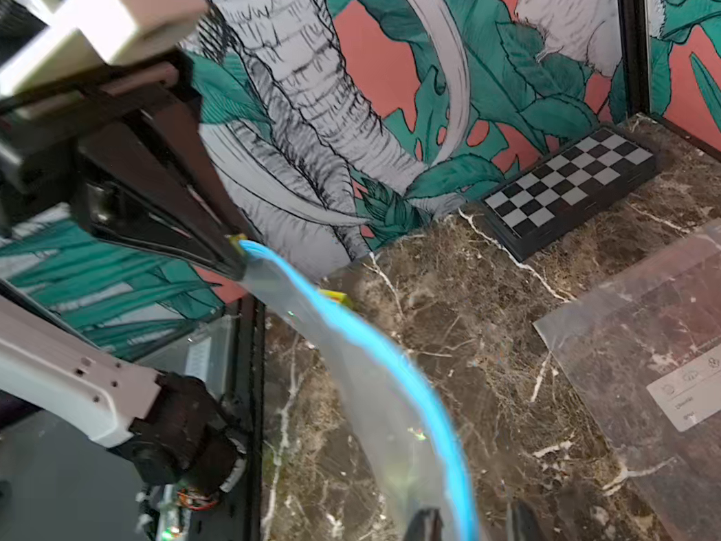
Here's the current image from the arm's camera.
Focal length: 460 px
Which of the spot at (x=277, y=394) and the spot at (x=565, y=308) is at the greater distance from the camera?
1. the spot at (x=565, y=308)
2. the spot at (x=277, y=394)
2.
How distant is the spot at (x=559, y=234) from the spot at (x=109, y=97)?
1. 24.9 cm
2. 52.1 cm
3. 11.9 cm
2.
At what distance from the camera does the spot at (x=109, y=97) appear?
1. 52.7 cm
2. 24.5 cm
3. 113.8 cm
2.
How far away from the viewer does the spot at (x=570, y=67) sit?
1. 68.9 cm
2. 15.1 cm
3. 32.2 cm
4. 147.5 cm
1.
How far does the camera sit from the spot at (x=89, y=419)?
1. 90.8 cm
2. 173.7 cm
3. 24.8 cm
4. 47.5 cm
4.
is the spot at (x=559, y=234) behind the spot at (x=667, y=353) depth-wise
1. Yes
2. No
1.
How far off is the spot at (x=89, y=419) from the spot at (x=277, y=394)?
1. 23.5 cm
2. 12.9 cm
1.
